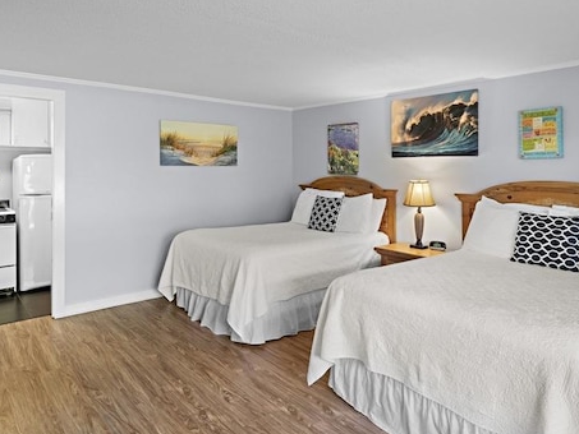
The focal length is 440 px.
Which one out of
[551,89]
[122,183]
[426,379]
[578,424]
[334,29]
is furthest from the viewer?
[122,183]

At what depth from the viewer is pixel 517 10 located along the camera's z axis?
2326 millimetres

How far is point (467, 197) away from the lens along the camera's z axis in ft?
13.4

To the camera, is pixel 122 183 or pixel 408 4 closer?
pixel 408 4

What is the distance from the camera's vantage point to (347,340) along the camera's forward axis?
8.48 feet

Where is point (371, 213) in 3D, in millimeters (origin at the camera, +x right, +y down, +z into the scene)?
(856, -38, 4624)

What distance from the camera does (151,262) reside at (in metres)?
4.70

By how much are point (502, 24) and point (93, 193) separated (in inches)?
145

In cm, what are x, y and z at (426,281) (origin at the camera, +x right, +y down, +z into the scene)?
(80, 38, 260)

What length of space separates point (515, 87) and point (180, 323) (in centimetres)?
360

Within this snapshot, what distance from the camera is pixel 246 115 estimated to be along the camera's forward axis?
5406 millimetres

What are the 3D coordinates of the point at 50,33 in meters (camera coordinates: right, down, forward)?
(-1.50, -1.15, 2.69)

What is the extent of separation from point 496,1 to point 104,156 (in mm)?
3590

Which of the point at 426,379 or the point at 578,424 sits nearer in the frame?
the point at 578,424

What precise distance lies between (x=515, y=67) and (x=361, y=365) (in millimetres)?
2694

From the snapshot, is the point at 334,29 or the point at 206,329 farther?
the point at 206,329

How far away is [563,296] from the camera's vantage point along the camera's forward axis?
2350 mm

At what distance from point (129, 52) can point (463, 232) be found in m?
3.27

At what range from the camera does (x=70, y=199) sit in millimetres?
4102

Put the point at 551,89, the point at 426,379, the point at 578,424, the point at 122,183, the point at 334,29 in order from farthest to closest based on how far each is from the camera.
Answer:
the point at 122,183, the point at 551,89, the point at 334,29, the point at 426,379, the point at 578,424

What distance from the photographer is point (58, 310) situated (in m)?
4.09

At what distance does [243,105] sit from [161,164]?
133 centimetres

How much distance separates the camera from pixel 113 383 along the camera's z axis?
2.87m
